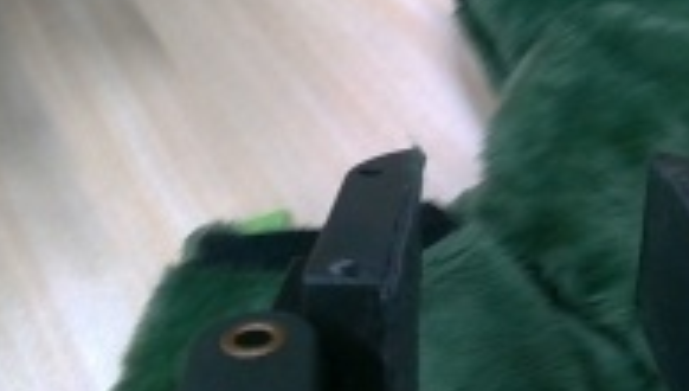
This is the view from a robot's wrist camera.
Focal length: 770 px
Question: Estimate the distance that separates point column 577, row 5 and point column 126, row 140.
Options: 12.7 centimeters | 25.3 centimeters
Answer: 12.7 centimeters

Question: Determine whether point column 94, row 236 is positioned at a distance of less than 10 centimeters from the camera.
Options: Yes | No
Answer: No

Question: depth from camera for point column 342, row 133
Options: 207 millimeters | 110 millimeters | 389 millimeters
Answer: 207 millimeters

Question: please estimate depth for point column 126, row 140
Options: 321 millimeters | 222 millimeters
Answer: 222 millimeters

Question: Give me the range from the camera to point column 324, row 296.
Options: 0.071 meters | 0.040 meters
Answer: 0.071 meters

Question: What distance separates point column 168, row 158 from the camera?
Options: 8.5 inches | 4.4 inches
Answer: 8.5 inches

